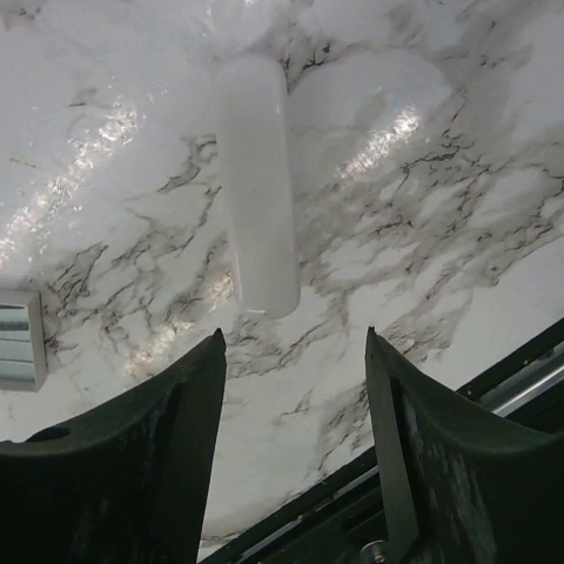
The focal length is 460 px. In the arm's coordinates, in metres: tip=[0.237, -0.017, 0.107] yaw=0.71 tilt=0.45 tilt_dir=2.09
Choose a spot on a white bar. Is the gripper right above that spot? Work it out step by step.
White bar: at (248, 81)
Spot straight below the gripper: (287, 285)
Error right in the image ≈ -0.011 m
Error up in the image ≈ 0.077 m
Image right, in the arm's axes = (cos(yaw), sin(yaw)) = (cos(0.71), sin(0.71)) = (0.758, 0.652)
Image up, in the arm's axes = (-sin(yaw), cos(yaw)) = (-0.652, 0.758)
Move = error right × image right + error up × image up = -0.011 × (0.758, 0.652) + 0.077 × (-0.652, 0.758) = (-0.059, 0.051) m
New position = tip + move = (0.237, -0.017) + (-0.059, 0.051) = (0.178, 0.034) m
Length of the move = √((-0.059)² + 0.051²) = 0.078 m
Lined up (within 0.02 m)? 0.078 ≥ 0.02, so no
